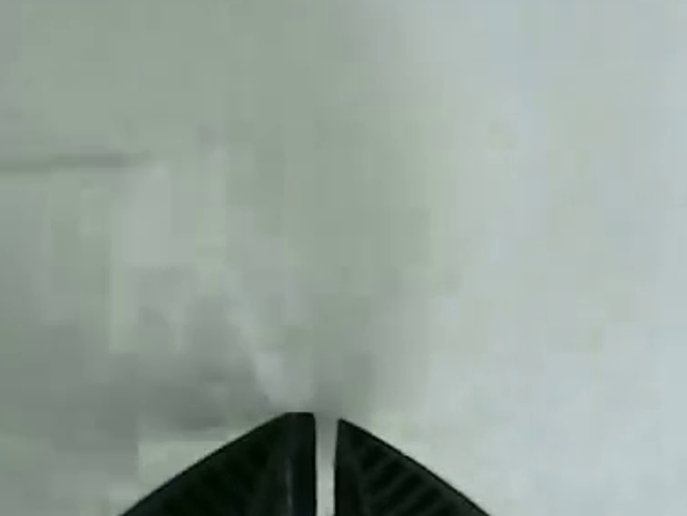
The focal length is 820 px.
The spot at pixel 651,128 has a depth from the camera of 4.4 in.
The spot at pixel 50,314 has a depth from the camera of 5.0 in.
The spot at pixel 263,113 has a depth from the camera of 4.5 in.
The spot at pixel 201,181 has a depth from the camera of 4.6 in.
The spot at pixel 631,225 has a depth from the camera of 4.6 in.
